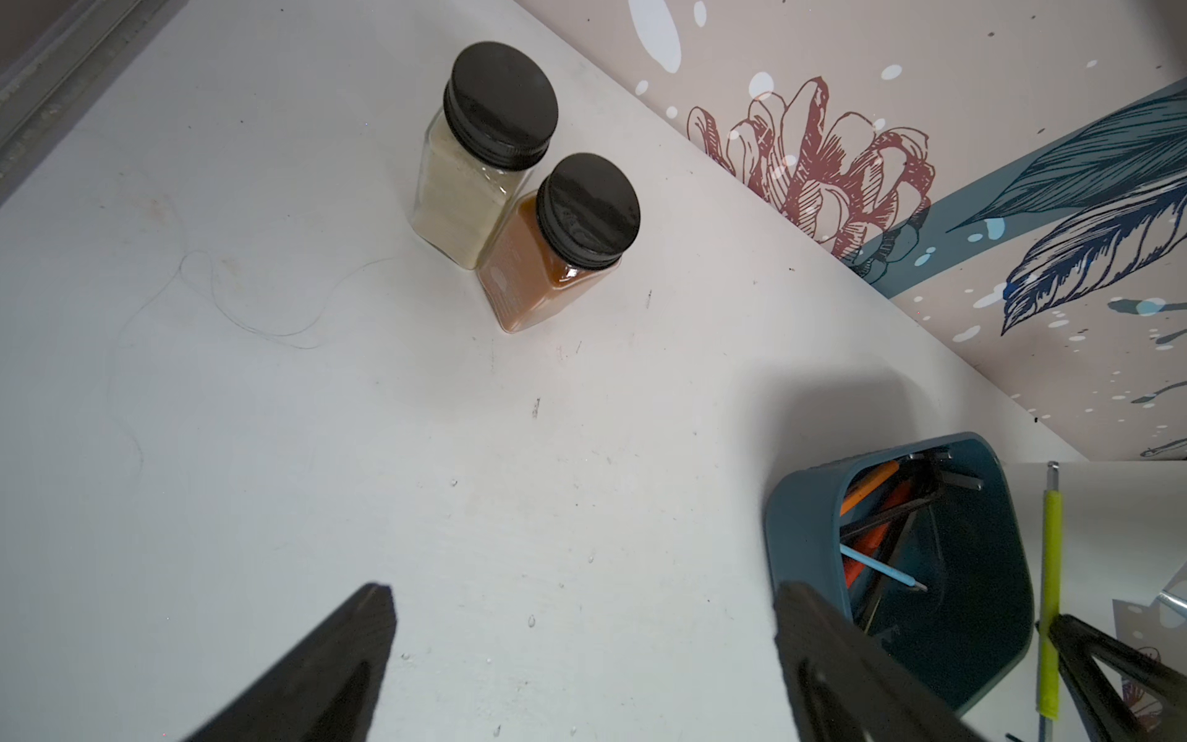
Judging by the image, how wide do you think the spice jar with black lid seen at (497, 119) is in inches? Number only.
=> 1.7
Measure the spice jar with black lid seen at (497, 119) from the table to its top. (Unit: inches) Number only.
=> 4.1
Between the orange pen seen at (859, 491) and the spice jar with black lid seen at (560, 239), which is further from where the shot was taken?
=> orange pen
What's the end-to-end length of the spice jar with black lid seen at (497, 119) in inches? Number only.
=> 4.0
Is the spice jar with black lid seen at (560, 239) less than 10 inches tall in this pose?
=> yes
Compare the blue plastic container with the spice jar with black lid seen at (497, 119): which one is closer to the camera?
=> spice jar with black lid
